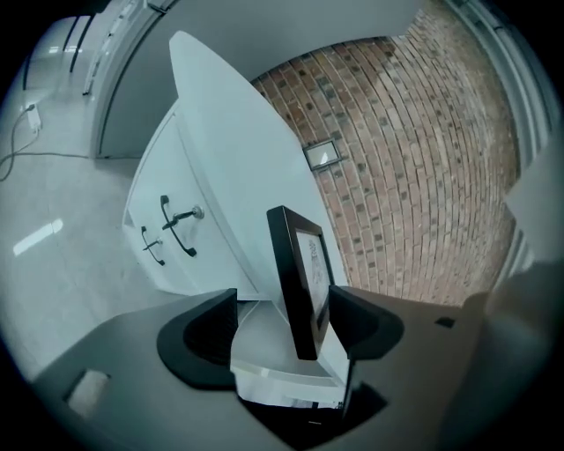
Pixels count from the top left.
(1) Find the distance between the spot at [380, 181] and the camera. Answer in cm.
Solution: 53.9 centimeters
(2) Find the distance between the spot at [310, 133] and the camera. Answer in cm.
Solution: 54.5 centimeters
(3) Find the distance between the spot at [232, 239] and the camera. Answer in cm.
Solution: 16.2 centimeters
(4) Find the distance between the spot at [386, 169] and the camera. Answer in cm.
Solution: 51.0 centimeters
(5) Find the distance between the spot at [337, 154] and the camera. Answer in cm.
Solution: 53.5 centimeters
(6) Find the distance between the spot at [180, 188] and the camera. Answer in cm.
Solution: 15.9 centimeters
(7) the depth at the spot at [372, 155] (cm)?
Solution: 50.8 centimeters
